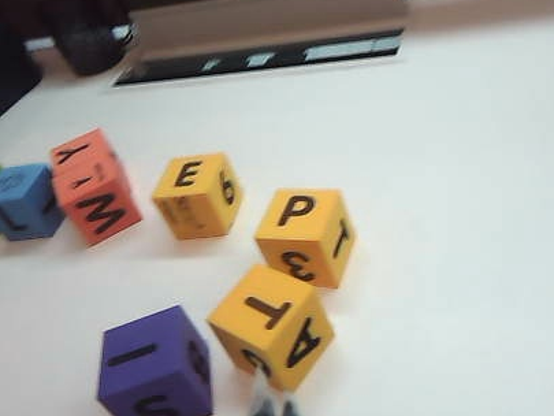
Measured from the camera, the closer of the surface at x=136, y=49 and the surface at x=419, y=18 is the surface at x=419, y=18.
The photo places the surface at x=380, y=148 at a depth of 21.3 inches.
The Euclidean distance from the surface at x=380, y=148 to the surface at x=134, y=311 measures 9.6 inches.
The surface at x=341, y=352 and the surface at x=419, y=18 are 17.6 inches apart.
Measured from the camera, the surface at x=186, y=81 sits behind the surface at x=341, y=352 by 14.1 inches.
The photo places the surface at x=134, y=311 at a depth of 19.3 inches.
